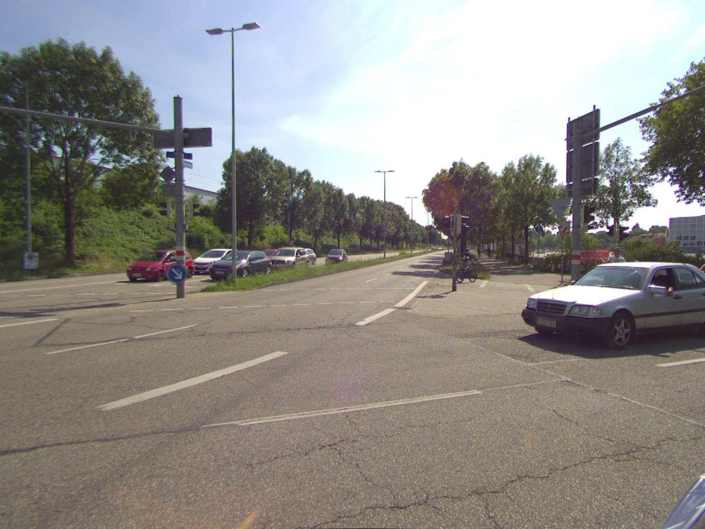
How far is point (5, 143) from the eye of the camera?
88.0ft

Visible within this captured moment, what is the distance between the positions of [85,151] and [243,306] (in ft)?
65.4

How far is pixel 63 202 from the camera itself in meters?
27.6

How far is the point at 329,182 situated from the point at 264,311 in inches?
2509

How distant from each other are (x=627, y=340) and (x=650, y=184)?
23683 millimetres

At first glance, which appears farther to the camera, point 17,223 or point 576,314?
point 17,223

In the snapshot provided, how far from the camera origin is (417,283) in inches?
853

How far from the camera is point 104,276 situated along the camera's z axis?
2382cm

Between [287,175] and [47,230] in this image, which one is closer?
[47,230]

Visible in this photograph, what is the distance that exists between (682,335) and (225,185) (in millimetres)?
43233

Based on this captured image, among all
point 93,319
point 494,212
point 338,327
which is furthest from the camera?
point 494,212

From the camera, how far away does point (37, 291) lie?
51.2 feet

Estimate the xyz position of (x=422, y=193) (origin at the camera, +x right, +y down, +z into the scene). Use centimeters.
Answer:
(575, -557, 3555)

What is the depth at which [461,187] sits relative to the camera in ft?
107

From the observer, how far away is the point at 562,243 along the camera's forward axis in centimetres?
3178

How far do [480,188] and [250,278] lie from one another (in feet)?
72.1

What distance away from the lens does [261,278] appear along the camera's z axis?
1921 centimetres

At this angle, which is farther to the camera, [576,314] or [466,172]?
[466,172]

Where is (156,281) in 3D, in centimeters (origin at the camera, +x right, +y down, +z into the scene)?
(-910, 74, 2060)

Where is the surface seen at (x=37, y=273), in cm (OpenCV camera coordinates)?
(-1698, 48, 2397)

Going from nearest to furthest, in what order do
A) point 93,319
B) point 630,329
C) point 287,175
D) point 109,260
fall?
point 630,329 < point 93,319 < point 109,260 < point 287,175

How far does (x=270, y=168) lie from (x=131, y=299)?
3834 centimetres

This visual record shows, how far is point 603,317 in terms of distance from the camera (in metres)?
7.05
